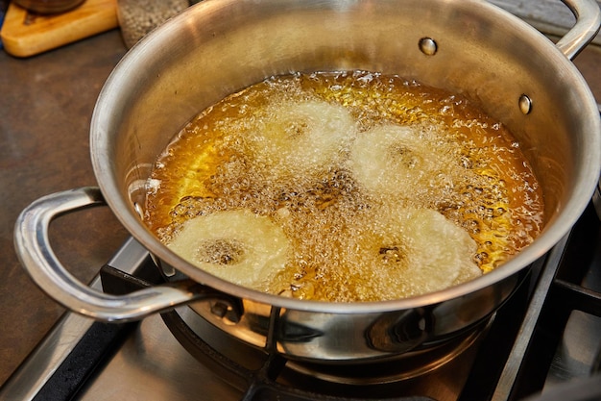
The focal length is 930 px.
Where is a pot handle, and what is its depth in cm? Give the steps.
Position in the image: (70, 285)
Opposite edges: (16, 221), (222, 300)
Size in the image = sqrt((222 - 16)^2 + (300 - 221)^2) = 221 px
Real size ≈ 10.4 cm
Distance = focal length * real size / size in the image = 930 * 10.4 / 221 = 43.8 cm
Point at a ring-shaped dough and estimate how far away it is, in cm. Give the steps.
Position in the image: (415, 253)
Opposite edges: (351, 255), (473, 255)
Size in the image = 473 - 351 = 122 px
Real size ≈ 7.1 cm
Distance = focal length * real size / size in the image = 930 * 7.1 / 122 = 54.1 cm
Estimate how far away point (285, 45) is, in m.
0.653
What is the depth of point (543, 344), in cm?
55.3
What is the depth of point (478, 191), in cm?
58.7
